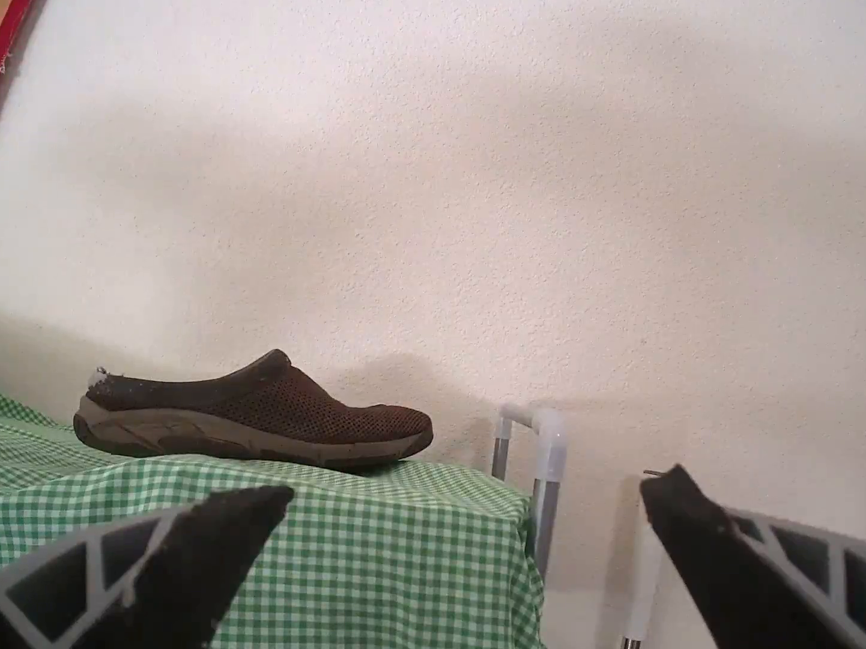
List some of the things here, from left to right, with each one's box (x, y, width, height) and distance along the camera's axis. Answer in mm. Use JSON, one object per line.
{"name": "brown slip-on shoe", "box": [74, 349, 358, 120], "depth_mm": 403}
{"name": "metal pole", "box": [531, 478, 30, 101], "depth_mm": 280}

